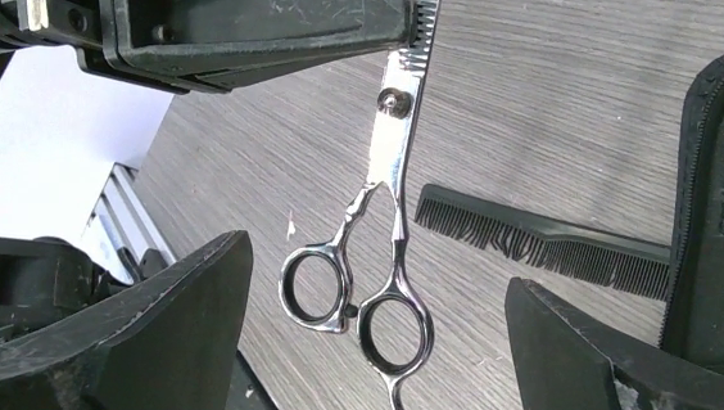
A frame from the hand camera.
(1) how far away is the black comb at (539, 243) from the camera in this shot
I need it in inches.
Solution: 10.4 inches, roughly.
(2) Estimate the distance between the camera and the point at (276, 171). I need it in inches.
Solution: It's roughly 17.7 inches from the lens.
(3) The point at (520, 176) vs the point at (476, 4): is the first one nearer the camera?
Solution: yes
(4) Checking: how far is the point at (462, 27) from my camera right now? I need it in inches.
Solution: About 13.6 inches.
(5) Tell me if the point at (127, 260) is nearer to the camera than 10 inches.
Solution: no
(6) Estimate how far from the lens the point at (641, 285) is. I need it in inches.
Solution: I'd say 8.9 inches.
(7) Distance of the point at (50, 309) from camera < 8 inches?
Solution: no
(8) Based on this photo, what's the distance between the black comb at (539, 243) and the point at (462, 27)? I need it in inches.
Solution: Roughly 6.0 inches.
